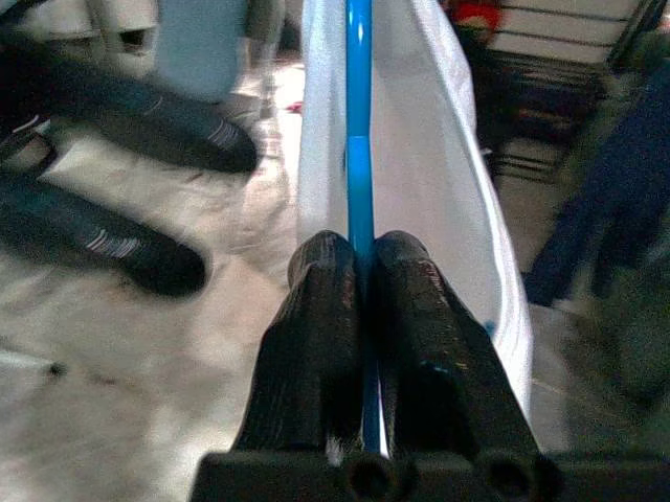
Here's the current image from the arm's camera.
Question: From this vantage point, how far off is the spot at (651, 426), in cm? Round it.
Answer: Roughly 76 cm.

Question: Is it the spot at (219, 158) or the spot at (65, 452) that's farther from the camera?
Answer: The spot at (65, 452).

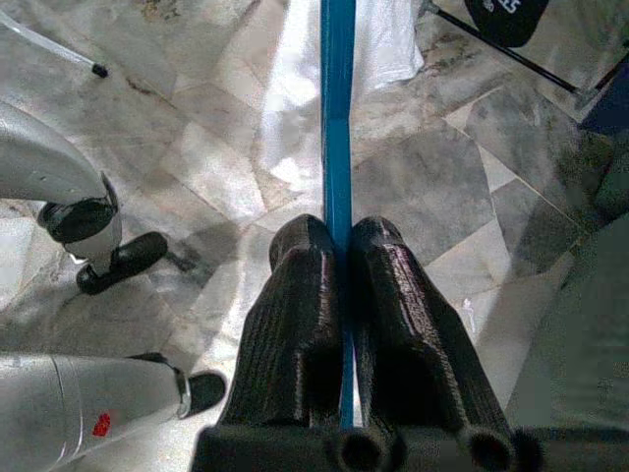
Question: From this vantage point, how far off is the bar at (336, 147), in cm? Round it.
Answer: Roughly 10 cm.

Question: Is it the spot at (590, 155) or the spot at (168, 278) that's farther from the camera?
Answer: The spot at (590, 155).

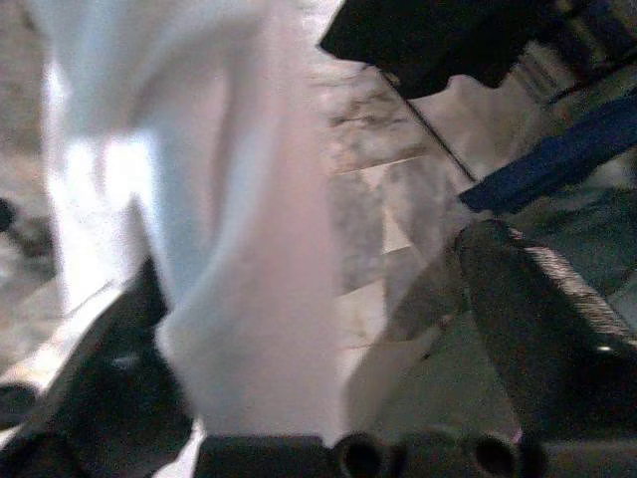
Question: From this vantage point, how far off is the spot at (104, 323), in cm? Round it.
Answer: Roughly 6 cm.

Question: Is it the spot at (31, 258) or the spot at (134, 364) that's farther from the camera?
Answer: The spot at (31, 258).

